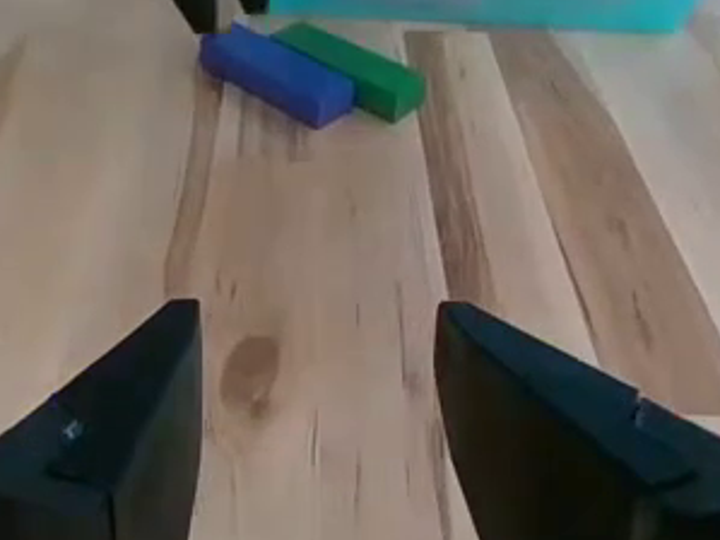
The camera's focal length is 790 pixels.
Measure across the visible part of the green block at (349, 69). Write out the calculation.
True size ≈ 7.7 cm
Opposite edges: (274, 32), (418, 104)
Size in the image = √((418 − 274)² + (104 − 32)²) = 161 px
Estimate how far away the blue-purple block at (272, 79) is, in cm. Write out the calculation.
True size ≈ 2.7 cm
Opposite edges: (262, 100), (289, 49)
Size in the image = √((289 − 262)² + (100 − 49)²) = 58 px
Distance from the camera = focal length × true size / size in the image = 790 × 2.7 / 58 = 36.8 cm
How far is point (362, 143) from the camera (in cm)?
33.3
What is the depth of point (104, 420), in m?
0.07
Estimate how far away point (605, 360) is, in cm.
24.7
